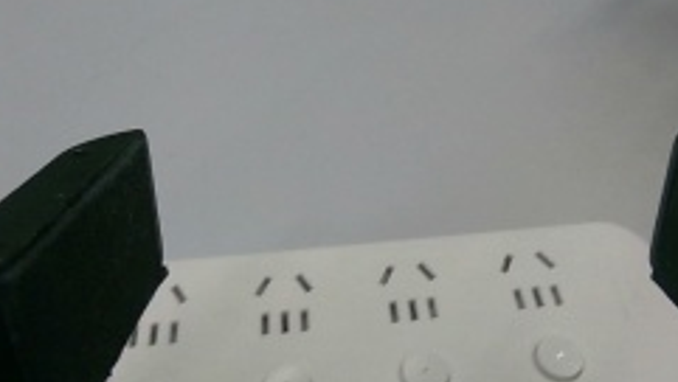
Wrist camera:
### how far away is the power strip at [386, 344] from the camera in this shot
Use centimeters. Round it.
Roughly 19 cm.

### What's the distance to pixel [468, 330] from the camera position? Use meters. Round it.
The depth is 0.20 m.

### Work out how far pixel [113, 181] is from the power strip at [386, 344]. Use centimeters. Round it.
Looks like 13 cm.

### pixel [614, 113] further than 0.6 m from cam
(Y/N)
N

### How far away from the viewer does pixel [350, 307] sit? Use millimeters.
I'd say 203 mm.

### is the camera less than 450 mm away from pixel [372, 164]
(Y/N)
Y

